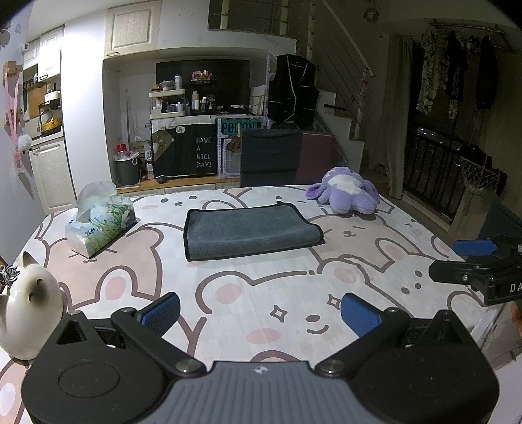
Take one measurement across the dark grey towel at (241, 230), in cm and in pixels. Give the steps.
True span ≈ 30.2 cm
Edges: (183, 235), (317, 225)
Apparent span = √((317 - 183)² + (235 - 225)²) = 134 px
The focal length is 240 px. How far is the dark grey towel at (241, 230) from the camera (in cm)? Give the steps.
Depth = focal length · true span / apparent span = 240 · 30.2 / 134 = 54.1 cm
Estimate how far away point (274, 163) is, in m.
1.404
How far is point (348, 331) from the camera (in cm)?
34.8
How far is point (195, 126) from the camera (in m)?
1.964
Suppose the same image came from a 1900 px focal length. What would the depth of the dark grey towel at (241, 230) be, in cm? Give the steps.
Depth = focal length · true span / apparent span = 1900 · 30.2 / 134 = 428.2 cm
